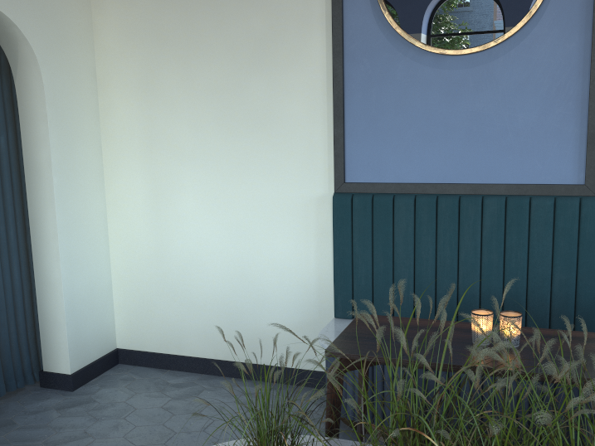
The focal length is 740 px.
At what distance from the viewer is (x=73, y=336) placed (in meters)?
4.29

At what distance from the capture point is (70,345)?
168 inches

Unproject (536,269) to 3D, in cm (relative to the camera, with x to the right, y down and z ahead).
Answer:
(117, 23, 371)

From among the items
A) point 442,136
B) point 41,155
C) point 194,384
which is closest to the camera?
point 442,136

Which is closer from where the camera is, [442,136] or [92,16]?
[442,136]

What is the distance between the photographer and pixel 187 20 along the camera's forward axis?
4194 millimetres

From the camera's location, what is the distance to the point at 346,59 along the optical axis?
155 inches

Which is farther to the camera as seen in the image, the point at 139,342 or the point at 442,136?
the point at 139,342

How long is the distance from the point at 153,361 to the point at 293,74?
6.61ft

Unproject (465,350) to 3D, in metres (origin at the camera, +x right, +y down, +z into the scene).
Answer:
(0.60, 0.46, 2.66)

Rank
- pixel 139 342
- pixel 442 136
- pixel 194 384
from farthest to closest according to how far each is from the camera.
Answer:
pixel 139 342, pixel 194 384, pixel 442 136

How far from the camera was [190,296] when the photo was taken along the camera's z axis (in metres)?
4.49

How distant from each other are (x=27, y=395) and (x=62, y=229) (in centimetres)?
101

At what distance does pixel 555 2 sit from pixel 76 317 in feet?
10.1

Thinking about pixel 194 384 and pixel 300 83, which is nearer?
pixel 300 83

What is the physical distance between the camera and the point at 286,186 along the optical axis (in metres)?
4.16

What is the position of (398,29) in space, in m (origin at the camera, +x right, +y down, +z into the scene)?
(0.51, -0.98, 3.79)

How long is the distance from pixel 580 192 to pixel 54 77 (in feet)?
9.30

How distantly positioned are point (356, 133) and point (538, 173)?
0.94 meters

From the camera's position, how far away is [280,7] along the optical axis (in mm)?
4006

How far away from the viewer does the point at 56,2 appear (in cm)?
408

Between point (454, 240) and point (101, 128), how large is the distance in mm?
2228

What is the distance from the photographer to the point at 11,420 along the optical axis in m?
3.88
